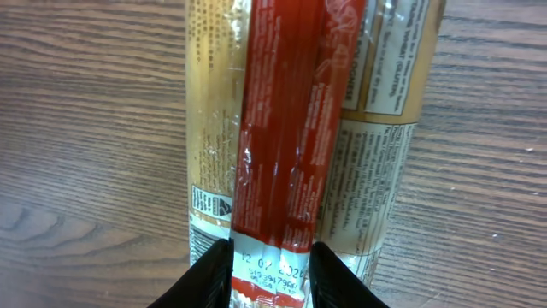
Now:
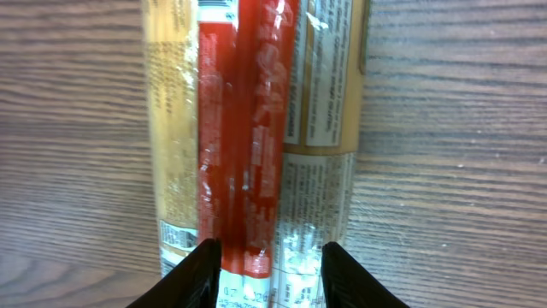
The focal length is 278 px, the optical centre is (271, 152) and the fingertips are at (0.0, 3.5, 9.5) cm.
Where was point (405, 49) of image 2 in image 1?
[484, 8]
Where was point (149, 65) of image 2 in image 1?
[191, 12]
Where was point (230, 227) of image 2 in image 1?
[271, 196]
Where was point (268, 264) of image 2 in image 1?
[309, 239]
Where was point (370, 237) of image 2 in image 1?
[411, 220]
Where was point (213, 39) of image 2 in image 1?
out of view
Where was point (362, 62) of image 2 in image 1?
[440, 18]
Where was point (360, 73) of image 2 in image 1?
[436, 30]
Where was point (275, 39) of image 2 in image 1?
out of view
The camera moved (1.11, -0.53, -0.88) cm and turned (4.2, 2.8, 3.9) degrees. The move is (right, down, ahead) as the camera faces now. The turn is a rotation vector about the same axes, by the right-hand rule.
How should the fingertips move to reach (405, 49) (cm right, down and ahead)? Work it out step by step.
Same point in image 1: (484, 8)
Lens distortion: small
Without the rotation = (484, 8) rotated by (-4.2, -2.8, -3.9) degrees = (448, 25)
Parallax in x = 448 - 405 = 43 px
Pixels from centre = 448 - 271 = 177 px
Depth = (focal length × move right - pixels from centre × move ahead) / parallax = (278 × 1.11 - 177 × (-0.88)) / 43 = (308.58 - (-155.76)) / 43 = 464.34 / 43 = 10.8 cm
Right of the camera = (x - centre x) × depth / focal length = (405 - 271) × 10.8 / 278 = 5.2 cm
Down from the camera = (y - centre y) × depth / focal length = (49 - 152) × 10.8 / 278 = -4.0 cm
From the fingertips = (right, down, depth) - fingertips = (5.2, -4.0, 10.8) - (0.0, 3.5, 9.5) = (5.2, -7.5, 1.3) cm
Between the fingers? no
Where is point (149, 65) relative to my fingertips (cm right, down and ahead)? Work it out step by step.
Same point in image 1: (191, 12)
Lens distortion: small
Without the rotation = (191, 12) rotated by (-4.2, -2.8, -3.9) degrees = (170, 41)
Parallax in y = 41 - 65 = -24 px
Pixels from centre = 41 - 152 = -111 px
Depth = (focal length × move down - pixels from centre × move ahead) / parallax = (278 × (-0.53) - (-111) × (-0.88)) / (-24) = (-147.34 - 97.68) / (-24) = -245.02 / (-24) = 10.2 cm
Right of the camera = (x - centre x) × depth / focal length = (149 - 271) × 10.2 / 278 = -4.5 cm
Down from the camera = (y - centre y) × depth / focal length = (65 - 152) × 10.2 / 278 = -3.2 cm
From the fingertips = (right, down, depth) - fingertips = (-4.5, -3.2, 10.2) - (0.0, 3.5, 9.5) = (-4.5, -6.7, 0.7) cm
Between the fingers? no
